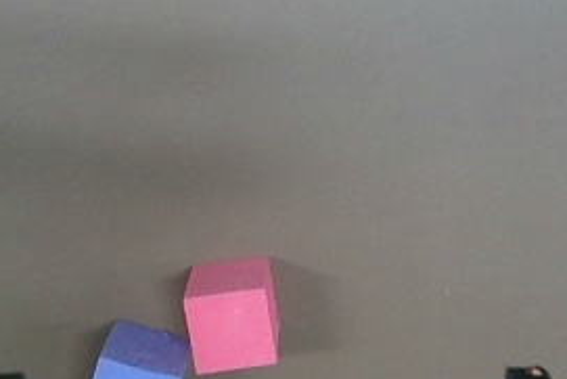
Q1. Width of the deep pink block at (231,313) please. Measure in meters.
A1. roughly 0.065 meters

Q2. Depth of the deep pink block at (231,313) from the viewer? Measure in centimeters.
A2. 57.0 centimeters.

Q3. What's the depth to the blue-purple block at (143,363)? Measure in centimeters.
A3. Roughly 58.8 centimeters.

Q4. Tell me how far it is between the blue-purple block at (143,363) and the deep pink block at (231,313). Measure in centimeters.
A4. Approximately 8.0 centimeters.

